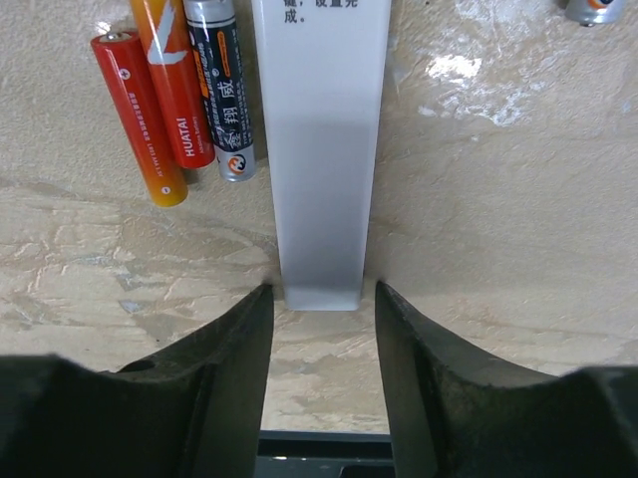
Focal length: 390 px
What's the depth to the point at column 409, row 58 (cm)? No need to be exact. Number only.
9

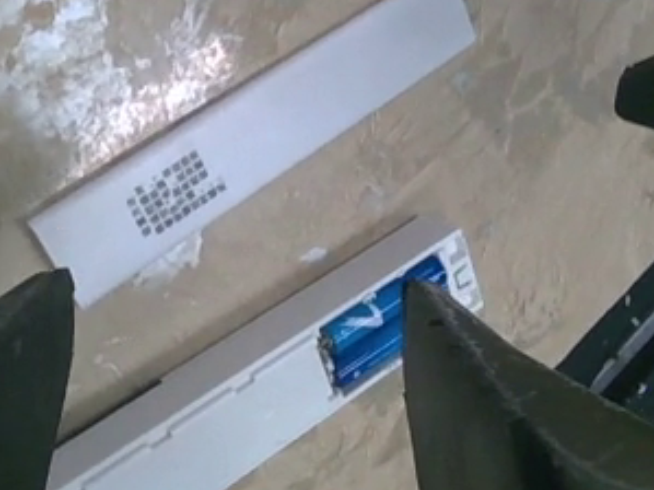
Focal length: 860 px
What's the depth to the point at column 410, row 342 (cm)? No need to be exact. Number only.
14

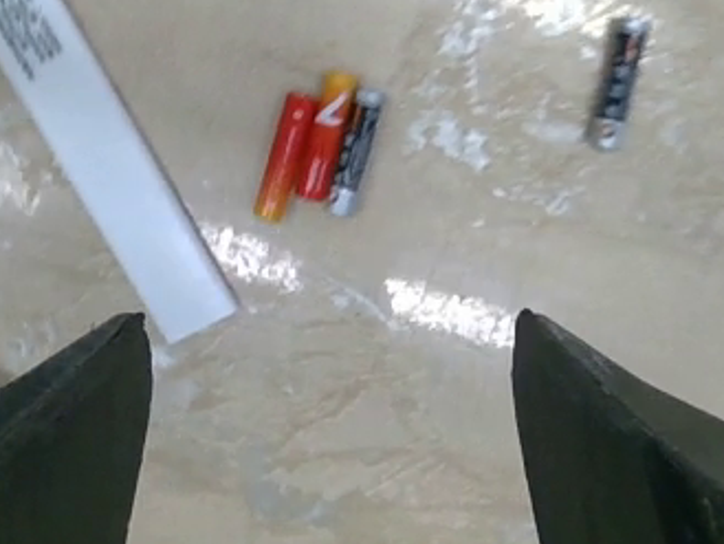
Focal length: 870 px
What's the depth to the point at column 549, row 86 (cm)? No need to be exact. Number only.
29

